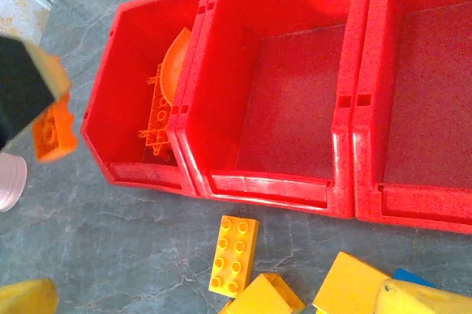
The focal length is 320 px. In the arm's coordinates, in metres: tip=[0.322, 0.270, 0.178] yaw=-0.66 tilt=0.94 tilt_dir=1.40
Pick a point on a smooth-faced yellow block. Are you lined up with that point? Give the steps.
Smooth-faced yellow block: pixel (346, 295)
Spot straight below the gripper: (328, 292)
Offset right in the image: about 0.010 m
Offset up in the image: about -0.002 m
Image right, in the arm's axes = (cos(yaw), sin(yaw)) = (cos(-0.66), sin(-0.66)) = (0.790, -0.613)
Image up, in the arm's axes = (-sin(yaw), cos(yaw)) = (0.613, 0.790)
Move = offset right * image right + offset up * image up = 0.010 * (0.790, -0.613) + (-0.002) * (0.613, 0.790) = (0.007, -0.008) m
New position = tip + move = (0.322, 0.270) + (0.007, -0.008) = (0.329, 0.262) m
Distance to move = sqrt(0.007^2 + (-0.008)^2) = 0.011 m
Lined up (within 0.02 m)? 0.011 < 0.02, so yes
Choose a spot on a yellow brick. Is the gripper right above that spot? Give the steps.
Yellow brick: pixel (238, 231)
Spot straight below the gripper: (328, 292)
Offset right in the image: about -0.072 m
Offset up in the image: about 0.047 m
Image right, in the arm's axes = (cos(yaw), sin(yaw)) = (cos(-0.66), sin(-0.66)) = (0.790, -0.613)
Image up, in the arm's axes = (-sin(yaw), cos(yaw)) = (0.613, 0.790)
Move = offset right * image right + offset up * image up = -0.072 * (0.790, -0.613) + 0.047 * (0.613, 0.790) = (-0.028, 0.081) m
New position = tip + move = (0.322, 0.270) + (-0.028, 0.081) = (0.294, 0.351) m
Distance to move = sqrt((-0.028)^2 + 0.081^2) = 0.086 m
Lined up (within 0.02 m)? 0.086 >= 0.02, so no
